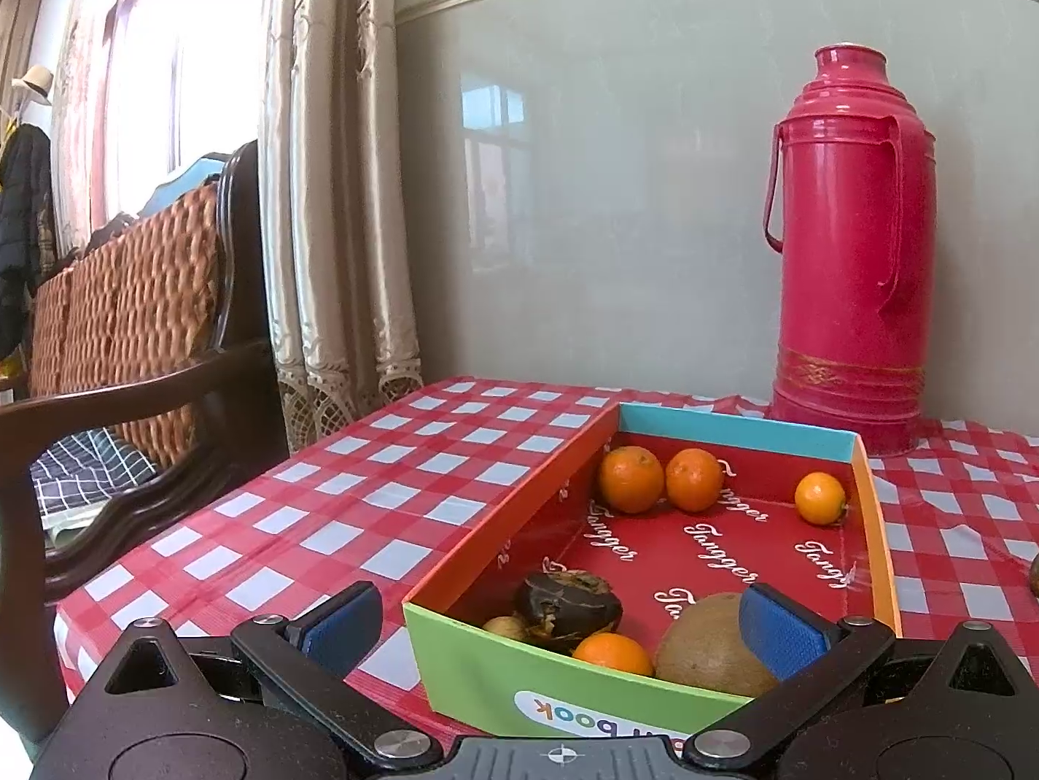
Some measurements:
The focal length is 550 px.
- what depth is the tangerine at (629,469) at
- Close to 32.8 centimetres.
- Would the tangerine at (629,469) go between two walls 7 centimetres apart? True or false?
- True
